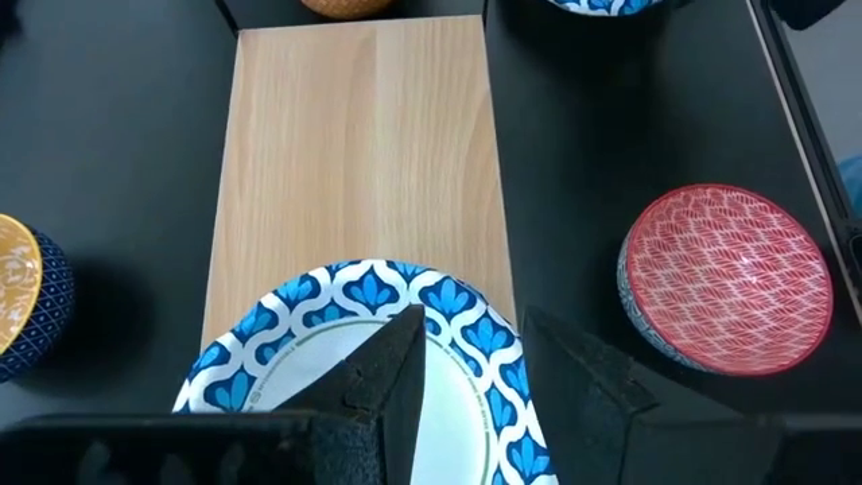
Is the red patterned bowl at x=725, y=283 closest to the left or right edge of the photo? right
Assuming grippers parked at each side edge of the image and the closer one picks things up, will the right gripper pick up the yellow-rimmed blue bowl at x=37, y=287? no
